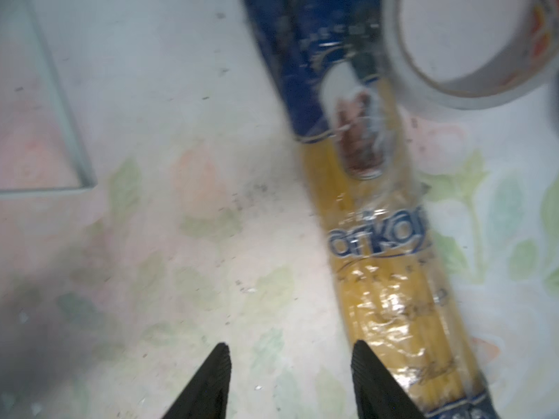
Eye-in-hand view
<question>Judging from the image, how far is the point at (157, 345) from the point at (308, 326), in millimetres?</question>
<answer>approx 138 mm</answer>
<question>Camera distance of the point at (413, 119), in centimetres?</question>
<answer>It's roughly 14.5 cm from the lens.</answer>
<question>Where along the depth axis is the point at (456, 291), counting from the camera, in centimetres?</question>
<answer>The camera is 15.1 cm from the point at (456, 291).</answer>
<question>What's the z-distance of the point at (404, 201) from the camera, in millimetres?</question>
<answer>The depth is 123 mm.</answer>
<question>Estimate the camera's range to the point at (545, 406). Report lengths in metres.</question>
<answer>I'd say 0.149 m.</answer>
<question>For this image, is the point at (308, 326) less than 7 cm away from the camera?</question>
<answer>No.</answer>
